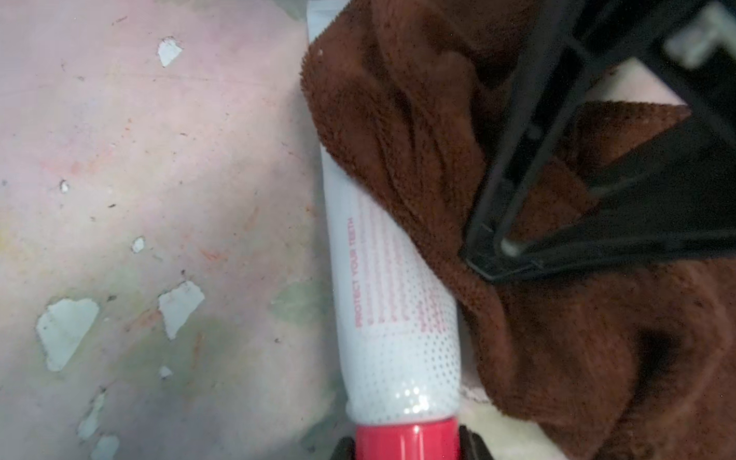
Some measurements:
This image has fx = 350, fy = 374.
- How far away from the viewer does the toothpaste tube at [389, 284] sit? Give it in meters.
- Approximately 0.086 meters.
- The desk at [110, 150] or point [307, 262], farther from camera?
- The desk at [110, 150].
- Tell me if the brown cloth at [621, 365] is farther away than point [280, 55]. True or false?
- False.
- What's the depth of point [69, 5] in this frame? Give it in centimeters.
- Approximately 15.6 centimeters.
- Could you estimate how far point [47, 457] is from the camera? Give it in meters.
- Approximately 0.108 meters.
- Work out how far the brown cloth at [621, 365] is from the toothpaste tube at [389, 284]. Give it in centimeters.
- Approximately 6.1 centimeters.
